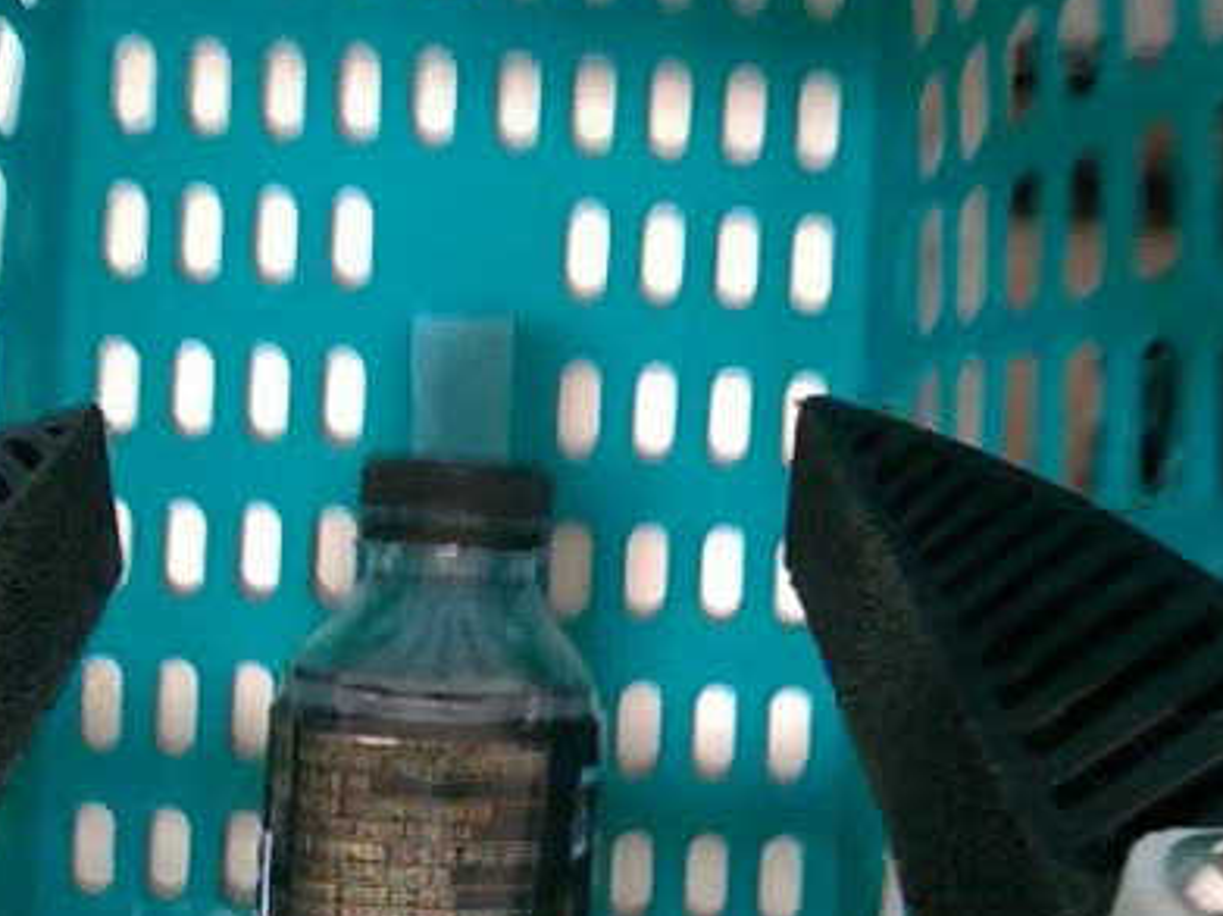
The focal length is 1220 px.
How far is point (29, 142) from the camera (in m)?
0.282
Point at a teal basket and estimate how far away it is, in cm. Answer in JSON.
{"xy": [1021, 76], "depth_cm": 23.6}
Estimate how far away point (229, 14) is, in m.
0.295
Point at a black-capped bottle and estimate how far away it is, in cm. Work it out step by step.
Pixel: (439, 717)
Opposite edges: (267, 829), (588, 849)
Span in the image = √((588 − 267)² + (849 − 829)²) = 322 px
True span ≈ 6.2 cm
Depth = focal length × true span / span in the image = 1220 × 6.2 / 322 = 23.5 cm
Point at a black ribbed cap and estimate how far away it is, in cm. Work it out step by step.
Pixel: (473, 504)
Opposite edges: (360, 496), (547, 509)
Span in the image = √((547 − 360)² + (509 − 496)²) = 187 px
True span ≈ 3.9 cm
Depth = focal length × true span / span in the image = 1220 × 3.9 / 187 = 25.4 cm
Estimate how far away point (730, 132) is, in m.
0.296
